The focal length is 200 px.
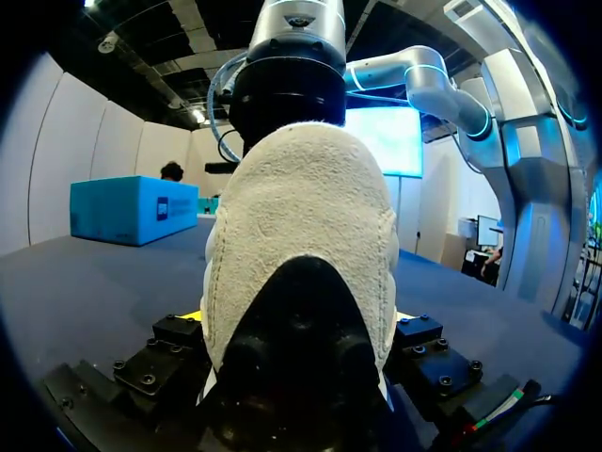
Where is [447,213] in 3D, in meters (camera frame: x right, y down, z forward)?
(2.265, -0.266, 2.426)

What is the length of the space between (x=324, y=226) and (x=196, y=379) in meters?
0.072

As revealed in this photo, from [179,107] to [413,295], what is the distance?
18.204 feet

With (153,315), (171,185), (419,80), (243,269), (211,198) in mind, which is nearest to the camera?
(243,269)

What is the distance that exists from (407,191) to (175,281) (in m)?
2.580

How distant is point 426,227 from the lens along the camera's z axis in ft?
7.931

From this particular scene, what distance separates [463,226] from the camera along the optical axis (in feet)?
6.983

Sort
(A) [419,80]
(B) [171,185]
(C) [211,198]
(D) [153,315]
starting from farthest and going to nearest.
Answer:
(C) [211,198] > (B) [171,185] > (A) [419,80] > (D) [153,315]

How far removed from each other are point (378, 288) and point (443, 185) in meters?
3.249

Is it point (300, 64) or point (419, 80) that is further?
point (419, 80)

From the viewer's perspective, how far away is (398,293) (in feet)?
0.730

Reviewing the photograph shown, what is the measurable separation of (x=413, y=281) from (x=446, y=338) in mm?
155

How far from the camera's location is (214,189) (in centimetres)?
239.7

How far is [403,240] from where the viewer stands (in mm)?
2276

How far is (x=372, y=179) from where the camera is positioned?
0.201 ft

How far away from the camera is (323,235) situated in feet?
0.182

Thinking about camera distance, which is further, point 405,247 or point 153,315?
point 405,247

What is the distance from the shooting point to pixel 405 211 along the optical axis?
7.343ft

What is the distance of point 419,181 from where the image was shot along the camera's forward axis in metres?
2.274

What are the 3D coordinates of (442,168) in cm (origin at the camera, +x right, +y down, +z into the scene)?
(220.4, -96.2, 237.0)

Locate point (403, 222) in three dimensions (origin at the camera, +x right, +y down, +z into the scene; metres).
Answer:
(1.313, -0.100, 2.253)

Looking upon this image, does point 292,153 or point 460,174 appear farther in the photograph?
point 460,174

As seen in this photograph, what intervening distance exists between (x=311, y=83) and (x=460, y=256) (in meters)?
3.111
